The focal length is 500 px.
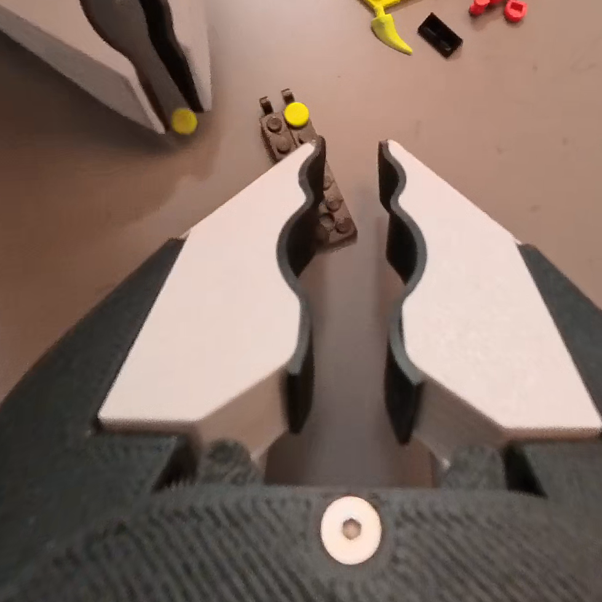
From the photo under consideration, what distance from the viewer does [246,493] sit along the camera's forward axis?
0.197 ft

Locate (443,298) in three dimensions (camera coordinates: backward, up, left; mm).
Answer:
(-82, 1, -24)

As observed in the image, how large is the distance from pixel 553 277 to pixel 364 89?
0.112 meters

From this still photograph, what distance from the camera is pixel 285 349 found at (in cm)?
7.7

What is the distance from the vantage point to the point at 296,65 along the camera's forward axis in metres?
0.166

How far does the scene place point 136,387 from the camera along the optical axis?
0.075 metres

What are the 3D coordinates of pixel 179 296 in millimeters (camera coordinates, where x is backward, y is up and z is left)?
(-86, 2, 19)

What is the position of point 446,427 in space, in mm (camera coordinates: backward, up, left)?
(-74, -17, -21)

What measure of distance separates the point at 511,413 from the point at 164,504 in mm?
43

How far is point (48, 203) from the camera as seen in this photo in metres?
0.167

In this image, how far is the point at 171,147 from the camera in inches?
6.55

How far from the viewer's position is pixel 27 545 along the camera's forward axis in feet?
0.206

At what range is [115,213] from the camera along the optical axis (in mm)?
167

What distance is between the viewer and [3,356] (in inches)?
6.61
